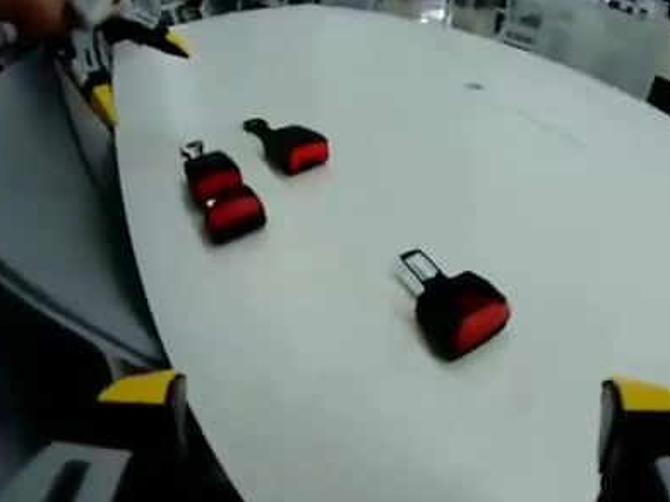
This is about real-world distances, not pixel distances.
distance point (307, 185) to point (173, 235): 13.9 cm.
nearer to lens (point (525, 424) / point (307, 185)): Point (525, 424).
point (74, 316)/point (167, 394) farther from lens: Point (74, 316).
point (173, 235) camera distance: 30.5 cm.
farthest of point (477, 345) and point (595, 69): Point (595, 69).
